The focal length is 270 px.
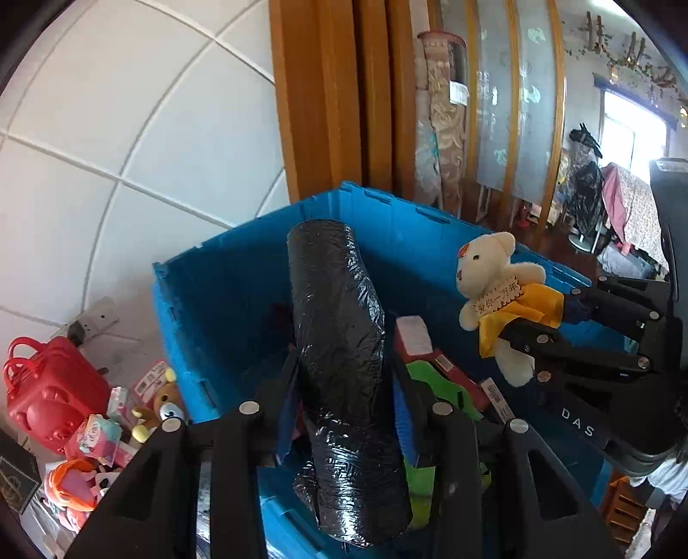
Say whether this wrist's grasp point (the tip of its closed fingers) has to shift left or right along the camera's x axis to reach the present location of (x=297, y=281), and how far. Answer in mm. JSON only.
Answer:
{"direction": "left", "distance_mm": 22}

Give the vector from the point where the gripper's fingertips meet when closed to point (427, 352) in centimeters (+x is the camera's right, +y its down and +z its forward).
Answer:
(13.5, 6.4, 26.9)

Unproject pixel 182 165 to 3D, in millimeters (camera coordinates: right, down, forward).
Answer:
(-387, -302, 497)

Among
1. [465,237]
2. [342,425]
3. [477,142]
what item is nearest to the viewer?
[342,425]

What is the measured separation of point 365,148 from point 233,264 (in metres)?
0.541

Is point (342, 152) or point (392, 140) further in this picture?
point (392, 140)

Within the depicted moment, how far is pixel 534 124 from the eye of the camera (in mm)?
737

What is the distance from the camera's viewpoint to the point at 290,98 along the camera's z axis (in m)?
0.494

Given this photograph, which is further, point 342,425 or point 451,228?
point 451,228

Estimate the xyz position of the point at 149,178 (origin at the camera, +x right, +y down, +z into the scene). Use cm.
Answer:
(-45.3, -26.3, 45.5)

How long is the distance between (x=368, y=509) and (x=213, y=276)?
400mm

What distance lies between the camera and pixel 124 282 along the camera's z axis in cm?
50.6

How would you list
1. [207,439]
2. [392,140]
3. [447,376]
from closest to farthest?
1. [207,439]
2. [447,376]
3. [392,140]

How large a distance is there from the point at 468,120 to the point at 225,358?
4.000 feet

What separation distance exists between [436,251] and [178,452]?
408mm

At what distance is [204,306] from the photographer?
39.5 cm

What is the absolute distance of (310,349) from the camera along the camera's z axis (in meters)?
0.107

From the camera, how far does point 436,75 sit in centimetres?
69.9

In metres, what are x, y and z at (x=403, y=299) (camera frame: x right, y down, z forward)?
(0.113, 0.017, 0.491)

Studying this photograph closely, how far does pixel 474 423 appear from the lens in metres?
0.071

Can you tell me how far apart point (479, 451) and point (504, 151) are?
1.302 m

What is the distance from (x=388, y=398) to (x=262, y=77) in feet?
2.497

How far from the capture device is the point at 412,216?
0.406 metres

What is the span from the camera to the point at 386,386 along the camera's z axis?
0.101m

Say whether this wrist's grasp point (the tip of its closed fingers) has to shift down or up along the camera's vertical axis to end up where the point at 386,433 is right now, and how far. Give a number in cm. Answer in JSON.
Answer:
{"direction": "down", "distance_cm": 2.1}

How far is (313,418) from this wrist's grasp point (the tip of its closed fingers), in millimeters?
39

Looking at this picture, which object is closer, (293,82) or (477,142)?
(293,82)
